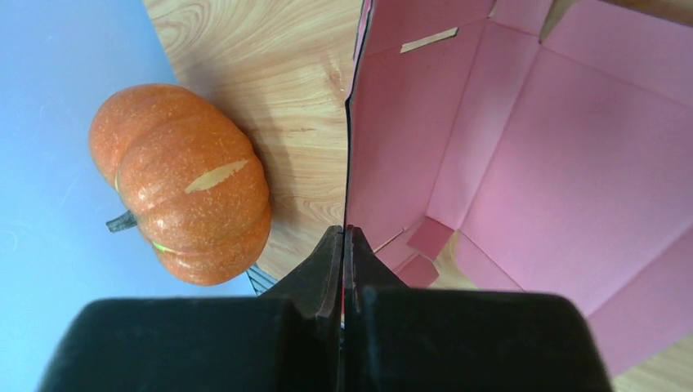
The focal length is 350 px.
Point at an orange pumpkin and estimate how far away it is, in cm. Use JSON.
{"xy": [174, 155], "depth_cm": 29.5}
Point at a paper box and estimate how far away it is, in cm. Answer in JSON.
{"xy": [523, 131], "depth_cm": 15.9}
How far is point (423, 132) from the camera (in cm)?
16.3
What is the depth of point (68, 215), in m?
0.464
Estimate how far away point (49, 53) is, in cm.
42.6
